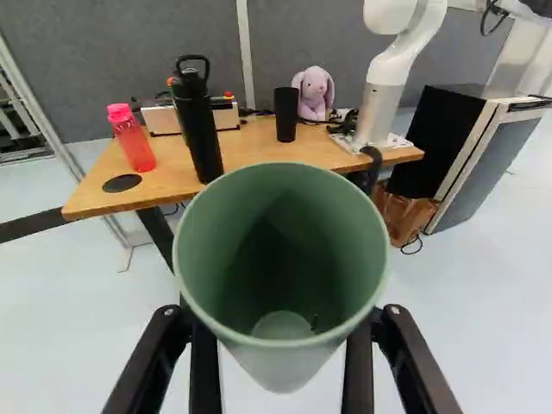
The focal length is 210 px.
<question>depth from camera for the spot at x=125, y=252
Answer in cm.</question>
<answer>122.4 cm</answer>
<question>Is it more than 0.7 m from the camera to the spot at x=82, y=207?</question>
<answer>No</answer>
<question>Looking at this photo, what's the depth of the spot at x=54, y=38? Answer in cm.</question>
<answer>67.3 cm</answer>
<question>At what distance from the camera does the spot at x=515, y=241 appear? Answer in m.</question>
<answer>1.326 m</answer>
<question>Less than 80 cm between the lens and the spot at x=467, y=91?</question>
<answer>No</answer>
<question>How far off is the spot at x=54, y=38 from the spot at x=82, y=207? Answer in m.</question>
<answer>0.725 m</answer>
